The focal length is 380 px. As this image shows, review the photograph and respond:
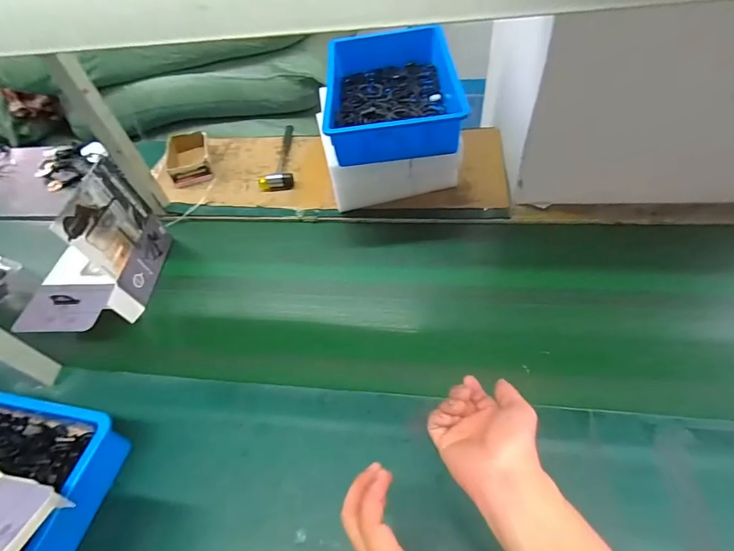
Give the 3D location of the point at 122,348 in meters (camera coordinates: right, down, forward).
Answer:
(-0.474, 0.141, 0.747)

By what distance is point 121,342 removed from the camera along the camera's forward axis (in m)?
0.75

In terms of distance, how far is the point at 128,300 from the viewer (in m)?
0.76

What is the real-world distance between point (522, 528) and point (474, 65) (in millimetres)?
1323

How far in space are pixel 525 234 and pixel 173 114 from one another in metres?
1.76

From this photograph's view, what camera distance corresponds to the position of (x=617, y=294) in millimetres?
881

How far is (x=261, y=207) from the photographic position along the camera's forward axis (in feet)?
3.13

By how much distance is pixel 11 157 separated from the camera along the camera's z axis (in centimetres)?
131.3

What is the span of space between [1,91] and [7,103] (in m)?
0.05

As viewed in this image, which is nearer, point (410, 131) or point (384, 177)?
point (410, 131)

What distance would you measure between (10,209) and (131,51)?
85.6 cm

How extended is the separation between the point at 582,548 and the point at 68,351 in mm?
825

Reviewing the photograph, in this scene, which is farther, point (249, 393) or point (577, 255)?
point (577, 255)

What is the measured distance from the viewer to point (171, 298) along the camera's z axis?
80.9cm

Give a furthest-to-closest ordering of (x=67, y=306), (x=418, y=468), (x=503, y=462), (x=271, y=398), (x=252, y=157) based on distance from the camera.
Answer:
(x=252, y=157), (x=67, y=306), (x=271, y=398), (x=418, y=468), (x=503, y=462)

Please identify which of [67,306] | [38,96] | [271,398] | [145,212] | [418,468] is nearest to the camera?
[418,468]

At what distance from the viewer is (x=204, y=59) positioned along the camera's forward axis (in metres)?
1.70

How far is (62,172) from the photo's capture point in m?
1.16

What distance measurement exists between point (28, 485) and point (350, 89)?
0.92 m

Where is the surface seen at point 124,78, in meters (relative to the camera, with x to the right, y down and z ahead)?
(-1.079, -0.878, 1.716)

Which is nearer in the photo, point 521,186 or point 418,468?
point 418,468

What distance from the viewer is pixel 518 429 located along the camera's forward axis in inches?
14.11

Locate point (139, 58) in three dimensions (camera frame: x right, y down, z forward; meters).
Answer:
(-0.985, -0.939, 1.665)
